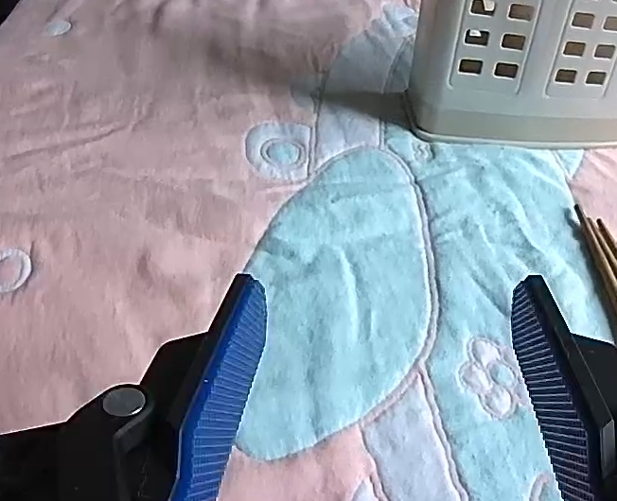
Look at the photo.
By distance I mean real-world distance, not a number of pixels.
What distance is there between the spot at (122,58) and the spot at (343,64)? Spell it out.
seventeen centimetres

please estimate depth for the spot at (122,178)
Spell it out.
thirty-two centimetres

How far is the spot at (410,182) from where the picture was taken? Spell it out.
thirty-three centimetres

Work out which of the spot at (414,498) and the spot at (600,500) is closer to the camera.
the spot at (600,500)

